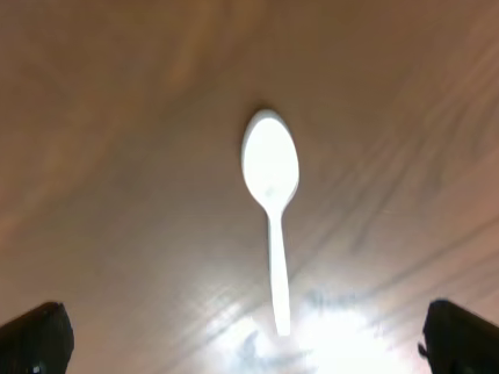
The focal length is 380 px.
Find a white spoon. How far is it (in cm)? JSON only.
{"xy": [268, 152], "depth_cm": 26.9}
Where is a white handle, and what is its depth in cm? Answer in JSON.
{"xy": [279, 266], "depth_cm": 28.9}
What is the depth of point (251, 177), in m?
0.27
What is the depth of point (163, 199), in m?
0.28
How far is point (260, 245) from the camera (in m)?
0.29
